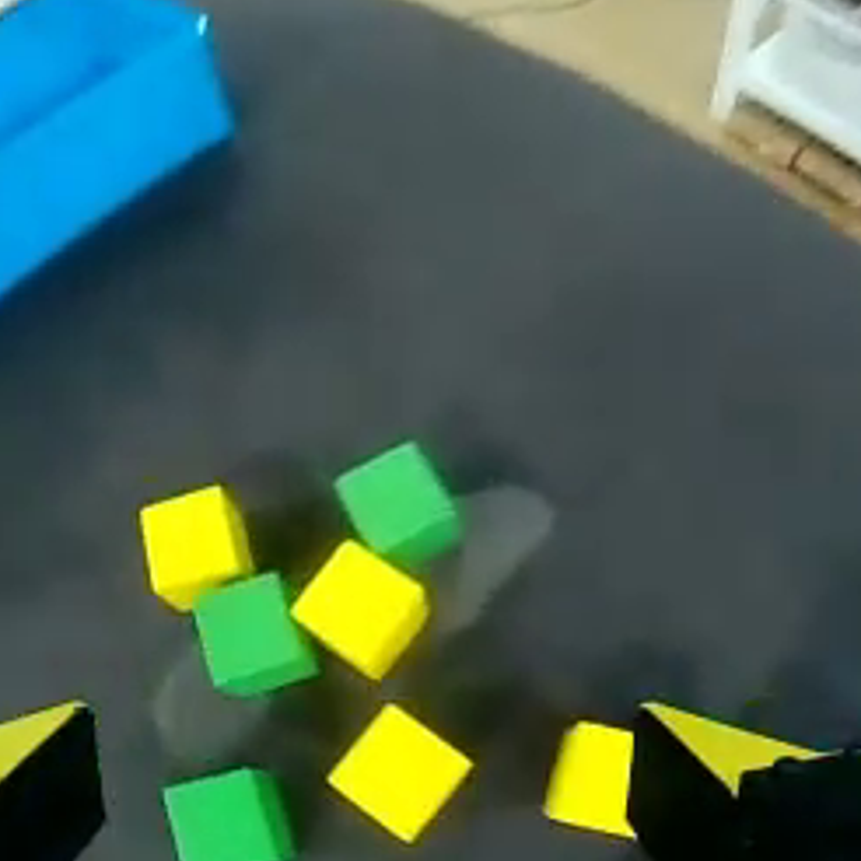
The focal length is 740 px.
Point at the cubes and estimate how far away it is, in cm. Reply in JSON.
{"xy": [362, 607], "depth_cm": 22.2}
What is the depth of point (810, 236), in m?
0.30
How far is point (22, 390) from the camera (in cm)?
31.3
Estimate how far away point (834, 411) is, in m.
0.26
